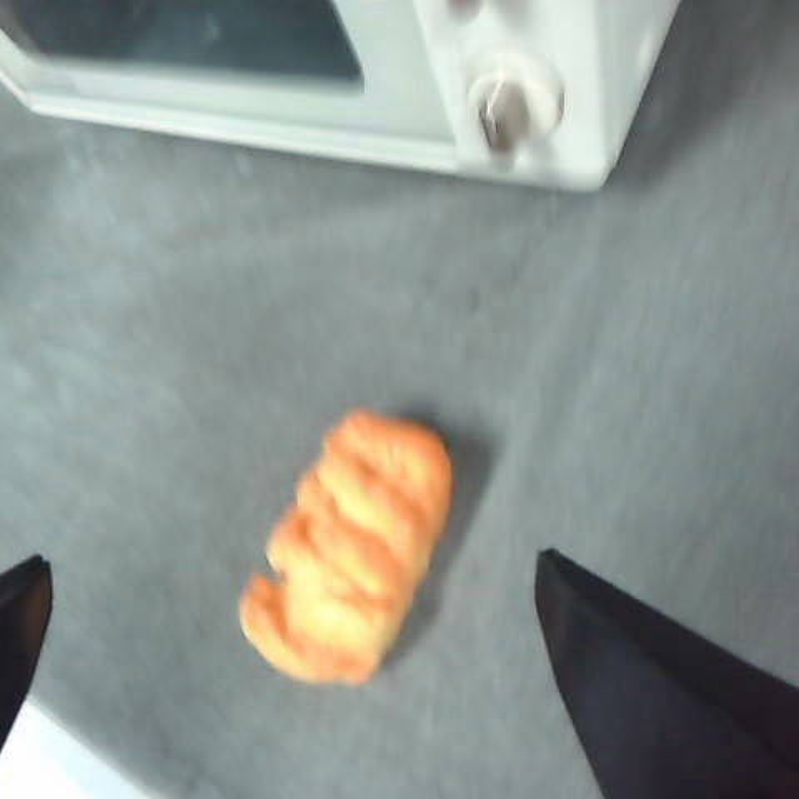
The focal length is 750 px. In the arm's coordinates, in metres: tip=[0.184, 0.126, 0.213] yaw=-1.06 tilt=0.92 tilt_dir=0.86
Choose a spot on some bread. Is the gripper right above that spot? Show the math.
Bread: at (348, 553)
Where the gripper would land: (508, 695)
Gap right in the image ≈ -0.047 m
Gap up in the image ≈ 0.048 m
Image right, in the arm's axes = (cos(yaw), sin(yaw)) = (cos(-1.06), sin(-1.06)) = (0.489, -0.872)
Image up, in the arm's axes = (-sin(yaw), cos(yaw)) = (0.872, 0.489)
Move = gap right × image right + gap up × image up = -0.047 × (0.489, -0.872) + 0.048 × (0.872, 0.489) = (0.019, 0.064) m
New position = tip + move = (0.184, 0.126) + (0.019, 0.064) = (0.203, 0.190) m
Length of the move = √(0.019² + 0.064²) = 0.067 m
Lined up (within 0.02 m)? 0.067 ≥ 0.02, so no
